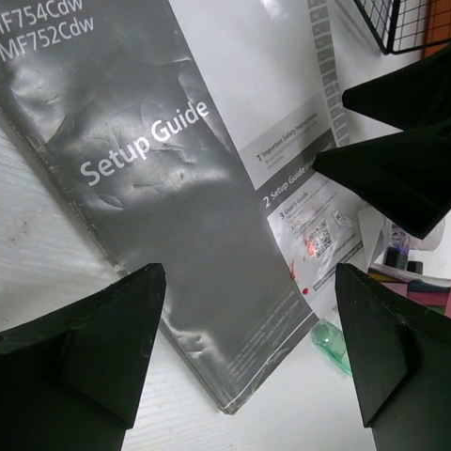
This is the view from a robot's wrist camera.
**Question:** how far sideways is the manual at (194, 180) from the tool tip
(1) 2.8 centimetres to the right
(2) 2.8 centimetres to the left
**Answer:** 2

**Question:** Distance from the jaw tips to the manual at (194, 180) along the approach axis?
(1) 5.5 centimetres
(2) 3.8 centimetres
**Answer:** 1

